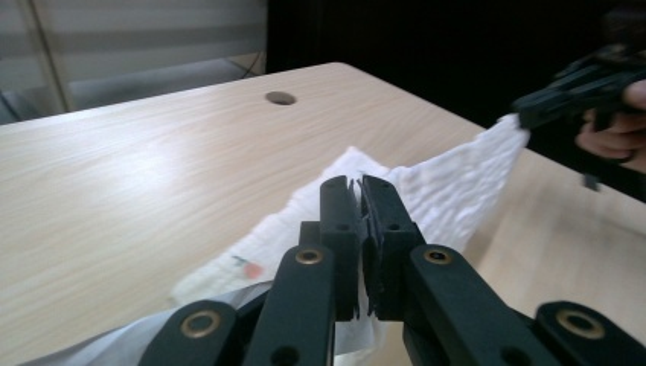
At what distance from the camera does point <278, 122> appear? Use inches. 18.4 in
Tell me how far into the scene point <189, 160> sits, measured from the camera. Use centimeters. 36.4 cm
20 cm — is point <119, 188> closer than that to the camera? no
